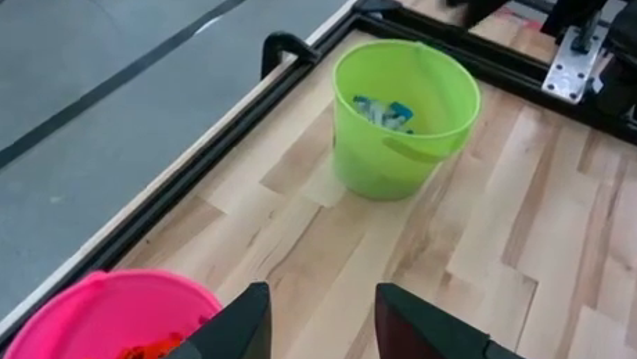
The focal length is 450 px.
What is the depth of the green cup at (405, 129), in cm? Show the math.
True size ≈ 16.4 cm
Endpoints: (405, 196), (407, 42)
Size in the image = √((407 - 405)² + (196 - 42)²) = 154 px
Depth = focal length × true size / size in the image = 450 × 16.4 / 154 = 47.9 cm
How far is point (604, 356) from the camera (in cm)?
41.3
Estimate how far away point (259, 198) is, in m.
0.489
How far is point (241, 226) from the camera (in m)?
0.467
